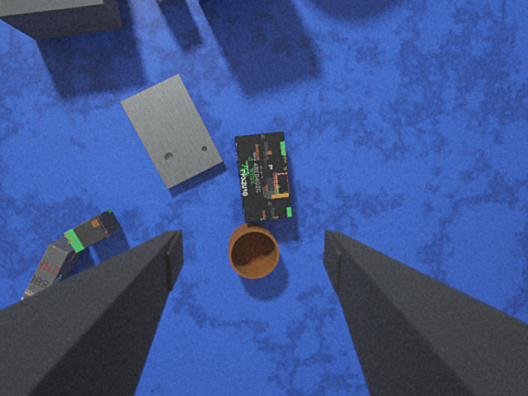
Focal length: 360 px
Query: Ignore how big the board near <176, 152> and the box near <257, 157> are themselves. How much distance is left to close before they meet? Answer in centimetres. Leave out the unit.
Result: 1.4
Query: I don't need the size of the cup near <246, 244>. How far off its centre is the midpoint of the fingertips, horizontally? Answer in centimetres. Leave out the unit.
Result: 7.6
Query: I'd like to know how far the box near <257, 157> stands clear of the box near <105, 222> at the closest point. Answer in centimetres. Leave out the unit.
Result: 12.8
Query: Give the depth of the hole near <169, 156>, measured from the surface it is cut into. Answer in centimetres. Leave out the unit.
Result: 0.5
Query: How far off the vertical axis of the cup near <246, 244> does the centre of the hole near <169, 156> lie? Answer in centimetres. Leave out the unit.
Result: 12.8
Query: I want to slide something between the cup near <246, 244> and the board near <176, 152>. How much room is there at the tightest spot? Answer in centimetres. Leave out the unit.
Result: 7.0
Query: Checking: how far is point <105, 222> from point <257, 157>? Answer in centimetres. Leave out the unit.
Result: 15.8
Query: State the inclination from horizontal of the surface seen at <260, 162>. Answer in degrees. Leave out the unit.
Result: 0
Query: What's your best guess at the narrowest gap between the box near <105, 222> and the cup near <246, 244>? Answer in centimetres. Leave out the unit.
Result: 11.3
